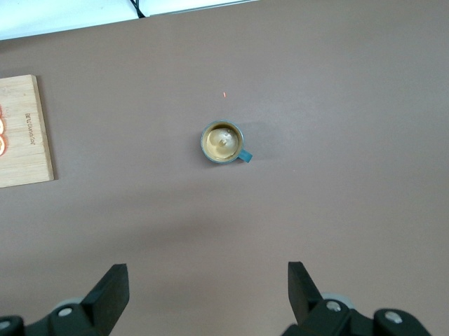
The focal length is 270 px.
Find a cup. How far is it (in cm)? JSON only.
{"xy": [222, 136], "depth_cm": 60.4}
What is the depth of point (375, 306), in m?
0.628
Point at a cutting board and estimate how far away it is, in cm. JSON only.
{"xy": [25, 161], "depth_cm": 60.4}
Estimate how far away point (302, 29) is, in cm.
59.1
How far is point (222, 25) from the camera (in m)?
0.592
